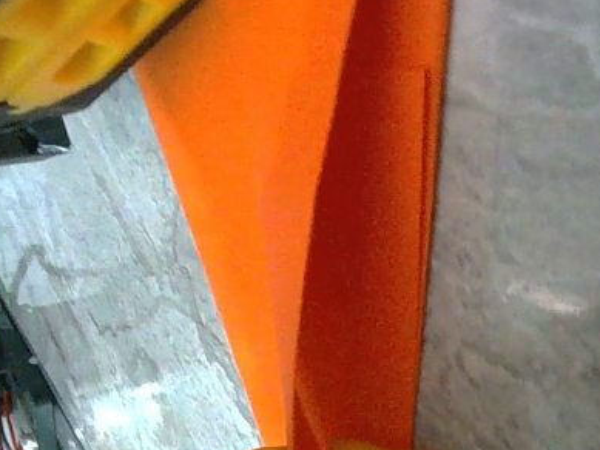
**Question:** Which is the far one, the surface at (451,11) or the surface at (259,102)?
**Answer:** The surface at (259,102) is further.

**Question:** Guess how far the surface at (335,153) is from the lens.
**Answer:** I'd say 0.087 metres.

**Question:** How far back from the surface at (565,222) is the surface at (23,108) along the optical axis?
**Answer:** I'd say 0.041 metres.

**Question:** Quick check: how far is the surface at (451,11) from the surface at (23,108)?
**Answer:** Best guess: 0.073 metres.

